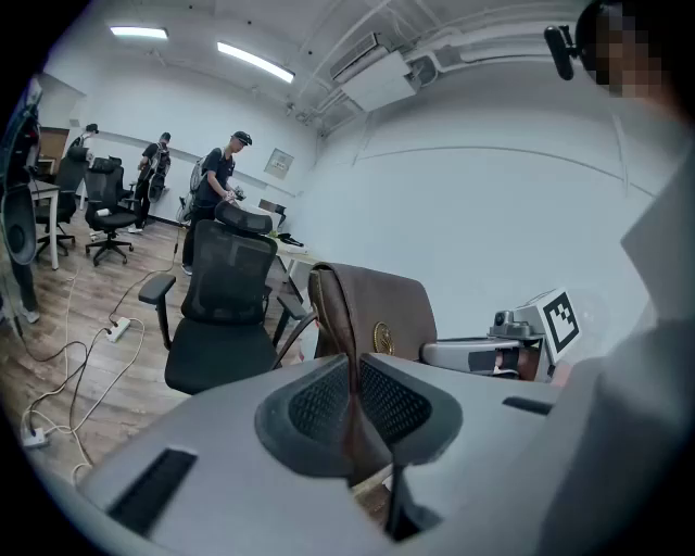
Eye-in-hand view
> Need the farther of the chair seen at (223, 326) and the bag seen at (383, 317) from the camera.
I'd go with the chair.
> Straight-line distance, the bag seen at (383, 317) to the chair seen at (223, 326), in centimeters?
100.0 cm or so.
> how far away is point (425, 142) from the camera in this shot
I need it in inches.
I'd estimate 47.1 in.
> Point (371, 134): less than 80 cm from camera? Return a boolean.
False
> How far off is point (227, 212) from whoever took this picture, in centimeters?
Close to 78.7 cm.
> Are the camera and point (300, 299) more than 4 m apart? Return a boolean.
False
